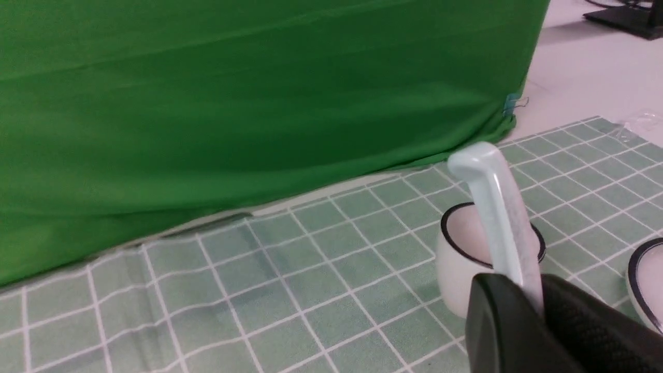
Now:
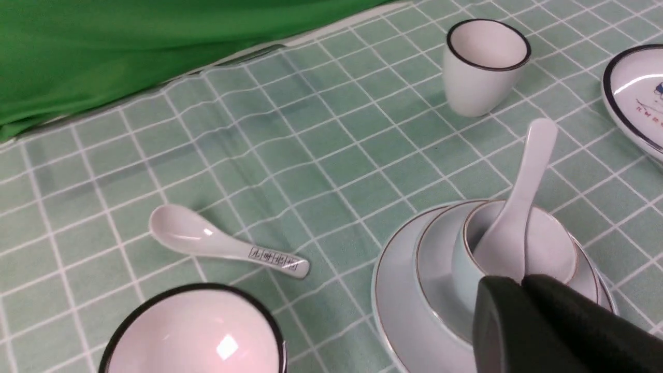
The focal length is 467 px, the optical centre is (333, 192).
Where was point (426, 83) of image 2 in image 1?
[415, 269]
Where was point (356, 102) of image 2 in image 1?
[329, 291]
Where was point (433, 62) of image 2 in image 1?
[423, 244]
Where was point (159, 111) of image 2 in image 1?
[74, 296]
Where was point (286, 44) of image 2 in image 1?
[253, 213]
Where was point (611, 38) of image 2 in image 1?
[625, 226]
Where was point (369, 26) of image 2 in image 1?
[351, 197]
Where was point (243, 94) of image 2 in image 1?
[187, 277]
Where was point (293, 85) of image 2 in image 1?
[254, 265]
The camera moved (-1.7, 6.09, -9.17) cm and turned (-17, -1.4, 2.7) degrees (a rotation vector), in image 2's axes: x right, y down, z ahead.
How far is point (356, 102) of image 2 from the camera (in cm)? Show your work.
Match in image 1: (329, 291)
Lens distortion: small
With the camera's turn undone = (329, 291) rotated by (17, 1.4, -2.7) degrees = (342, 151)
Disparity in y = 151 − 102 = 49 px
Pixels from centre = 151 − 192 = -41 px
Depth = (focal length × move down − pixels from centre × move ahead) / disparity = (467 × 6.09 − (-41) × (-9.17)) / 49 = (2844.03 − 375.97) / 49 = 2468.06 / 49 = 50.4 cm
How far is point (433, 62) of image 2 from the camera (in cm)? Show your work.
Match in image 1: (423, 244)
Lens distortion: small
With the camera's turn undone = (423, 244) rotated by (17, 1.4, -2.7) degrees = (435, 99)
Disparity in y = 99 − 62 = 37 px
Pixels from centre = 99 − 192 = -93 px
Depth = (focal length × move down − pixels from centre × move ahead) / disparity = (467 × 6.09 − (-93) × (-9.17)) / 37 = (2844.03 − 852.81) / 37 = 1991.22 / 37 = 53.8 cm
